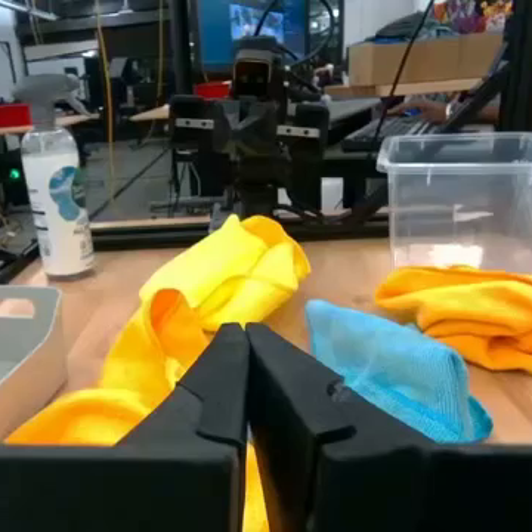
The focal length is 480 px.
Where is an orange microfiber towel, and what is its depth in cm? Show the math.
Pixel: (517, 319)
Opposite edges: (516, 367), (527, 275)
Apparent size = √((527 - 516)² + (367 - 275)²) = 93 px
Physical size ≈ 7.9 cm
Distance = focal length · physical size / apparent size = 480 · 7.9 / 93 = 40.8 cm
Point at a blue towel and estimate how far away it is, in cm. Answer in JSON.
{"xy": [402, 370], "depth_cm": 30.4}
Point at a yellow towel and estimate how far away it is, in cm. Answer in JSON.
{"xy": [232, 278], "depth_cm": 51.4}
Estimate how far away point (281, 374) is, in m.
0.079
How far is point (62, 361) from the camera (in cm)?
43.2
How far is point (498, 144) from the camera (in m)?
0.659
